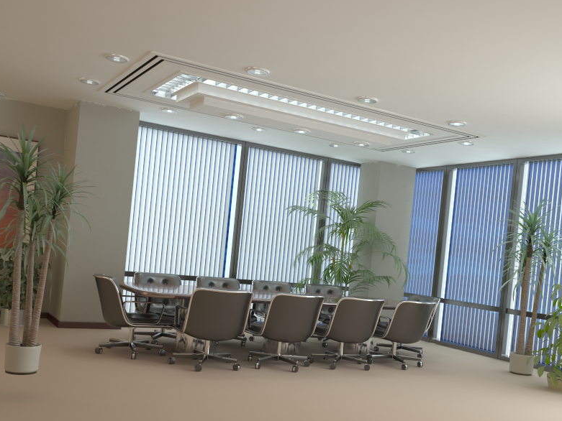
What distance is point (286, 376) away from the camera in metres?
6.49

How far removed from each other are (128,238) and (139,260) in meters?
0.38

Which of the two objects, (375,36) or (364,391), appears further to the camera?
(364,391)

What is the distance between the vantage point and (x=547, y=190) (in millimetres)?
9080

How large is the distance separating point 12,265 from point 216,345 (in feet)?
9.76

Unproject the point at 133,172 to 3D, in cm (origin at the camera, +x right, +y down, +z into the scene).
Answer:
(-204, -52, 900)

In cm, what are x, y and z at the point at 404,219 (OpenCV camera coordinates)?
(221, 16, 1128)

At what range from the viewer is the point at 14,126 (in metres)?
9.16

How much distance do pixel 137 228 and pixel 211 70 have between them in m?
3.98

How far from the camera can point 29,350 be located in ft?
15.5

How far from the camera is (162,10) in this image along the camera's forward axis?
5.04 meters

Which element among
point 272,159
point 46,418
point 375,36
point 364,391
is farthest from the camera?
point 272,159

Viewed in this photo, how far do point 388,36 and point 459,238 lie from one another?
6.18m

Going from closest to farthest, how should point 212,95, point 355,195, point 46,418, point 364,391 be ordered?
point 46,418 < point 364,391 < point 212,95 < point 355,195

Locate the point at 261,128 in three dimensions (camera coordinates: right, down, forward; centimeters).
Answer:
(-27, -117, 923)

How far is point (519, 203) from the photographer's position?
30.8 ft

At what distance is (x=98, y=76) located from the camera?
732 centimetres

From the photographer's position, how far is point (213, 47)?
5814 millimetres

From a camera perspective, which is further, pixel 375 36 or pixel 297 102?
pixel 297 102

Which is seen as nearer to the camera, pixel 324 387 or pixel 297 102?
pixel 324 387

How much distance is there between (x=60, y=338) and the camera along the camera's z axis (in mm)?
7622

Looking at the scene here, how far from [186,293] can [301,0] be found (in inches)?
135

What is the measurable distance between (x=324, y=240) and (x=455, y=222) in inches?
91.2
